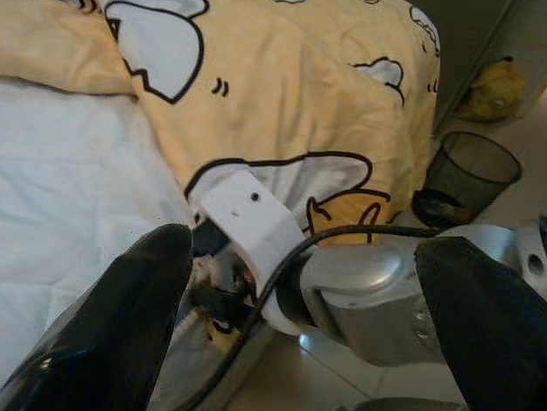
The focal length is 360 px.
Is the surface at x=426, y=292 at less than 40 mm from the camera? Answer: no
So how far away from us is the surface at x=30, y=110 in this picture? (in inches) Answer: roughly 12.0 in
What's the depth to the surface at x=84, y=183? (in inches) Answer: roughly 10.8 in
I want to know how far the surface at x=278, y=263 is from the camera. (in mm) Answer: roughly 228 mm
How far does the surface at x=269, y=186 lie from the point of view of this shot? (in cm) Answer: roughly 34.3 cm
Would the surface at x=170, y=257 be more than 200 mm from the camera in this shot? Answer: no
